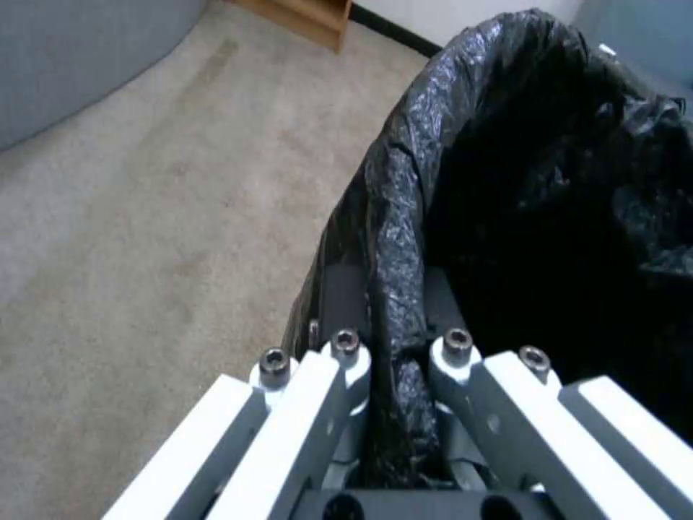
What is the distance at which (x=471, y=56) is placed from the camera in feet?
0.445

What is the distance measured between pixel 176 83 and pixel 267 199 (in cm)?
33.7

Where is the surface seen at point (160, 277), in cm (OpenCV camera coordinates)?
(-28.0, 2.1, 52.4)

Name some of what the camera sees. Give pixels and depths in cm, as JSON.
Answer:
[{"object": "liner", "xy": [403, 217], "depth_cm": 10.7}]

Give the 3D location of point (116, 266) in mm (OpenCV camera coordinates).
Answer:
(-338, 8, 511)

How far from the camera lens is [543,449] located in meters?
0.062

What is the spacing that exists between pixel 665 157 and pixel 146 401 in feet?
1.658

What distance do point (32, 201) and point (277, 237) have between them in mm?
369

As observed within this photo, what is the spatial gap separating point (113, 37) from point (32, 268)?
1.281 feet

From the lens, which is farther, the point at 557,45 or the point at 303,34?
the point at 303,34

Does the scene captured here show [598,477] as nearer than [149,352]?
Yes

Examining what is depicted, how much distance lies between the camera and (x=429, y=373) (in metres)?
0.091

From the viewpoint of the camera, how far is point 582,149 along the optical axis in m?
0.184

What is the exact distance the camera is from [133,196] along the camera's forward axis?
58.9 cm

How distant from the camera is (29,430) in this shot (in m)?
0.375

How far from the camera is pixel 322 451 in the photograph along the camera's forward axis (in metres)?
0.075

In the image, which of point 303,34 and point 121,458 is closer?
point 121,458

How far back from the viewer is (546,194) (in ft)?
0.660
